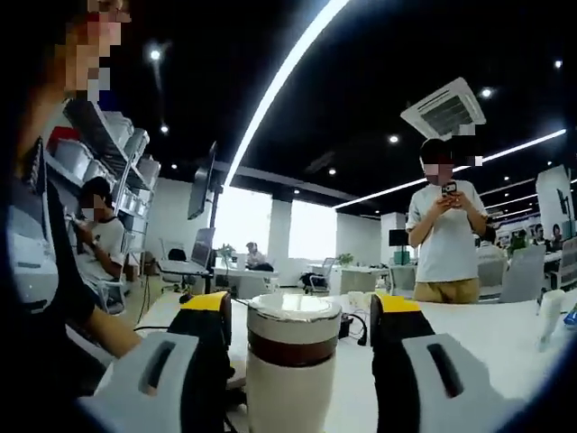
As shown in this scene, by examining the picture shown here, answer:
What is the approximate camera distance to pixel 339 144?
3173 mm

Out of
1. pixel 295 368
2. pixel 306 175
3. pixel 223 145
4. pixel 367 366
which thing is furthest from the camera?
pixel 306 175

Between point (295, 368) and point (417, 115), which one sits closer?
point (295, 368)

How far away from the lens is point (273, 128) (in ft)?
9.504

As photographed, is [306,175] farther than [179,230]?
Yes

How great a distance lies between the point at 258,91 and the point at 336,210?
13.876ft

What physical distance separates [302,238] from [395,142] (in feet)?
10.552

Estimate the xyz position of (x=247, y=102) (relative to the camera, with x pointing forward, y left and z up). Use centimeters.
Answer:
(229.5, 70.2, 152.5)

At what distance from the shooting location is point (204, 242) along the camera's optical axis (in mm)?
1005

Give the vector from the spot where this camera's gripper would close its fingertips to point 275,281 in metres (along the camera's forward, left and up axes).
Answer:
(0.721, 0.115, -0.280)

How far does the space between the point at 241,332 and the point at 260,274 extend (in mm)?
1723

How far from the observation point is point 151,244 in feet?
10.209

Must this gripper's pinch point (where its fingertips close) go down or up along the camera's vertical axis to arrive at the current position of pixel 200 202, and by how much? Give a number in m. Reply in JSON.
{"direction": "up", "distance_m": 0.095}

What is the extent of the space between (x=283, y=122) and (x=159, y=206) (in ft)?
10.720

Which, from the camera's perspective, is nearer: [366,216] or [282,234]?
[282,234]

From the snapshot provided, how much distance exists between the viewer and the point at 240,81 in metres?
1.930

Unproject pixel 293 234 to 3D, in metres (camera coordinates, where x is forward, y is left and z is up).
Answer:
(4.826, 0.101, -0.616)

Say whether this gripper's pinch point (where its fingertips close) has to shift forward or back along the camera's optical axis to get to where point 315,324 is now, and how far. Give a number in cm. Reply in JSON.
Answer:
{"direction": "back", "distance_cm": 3.9}

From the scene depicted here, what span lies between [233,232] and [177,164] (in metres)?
2.089

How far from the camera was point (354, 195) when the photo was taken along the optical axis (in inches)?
200.85

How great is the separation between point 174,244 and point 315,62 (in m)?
3.773

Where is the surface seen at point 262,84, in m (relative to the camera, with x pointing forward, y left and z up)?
(2.006, 0.442, 1.612)

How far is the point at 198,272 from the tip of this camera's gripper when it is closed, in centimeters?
92.3

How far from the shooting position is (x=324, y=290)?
10.006ft

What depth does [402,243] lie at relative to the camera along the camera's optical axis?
3379 mm

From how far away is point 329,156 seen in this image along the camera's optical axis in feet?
11.677

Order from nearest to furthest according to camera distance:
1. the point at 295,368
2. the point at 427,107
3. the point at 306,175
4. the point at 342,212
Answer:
the point at 295,368 < the point at 427,107 < the point at 306,175 < the point at 342,212
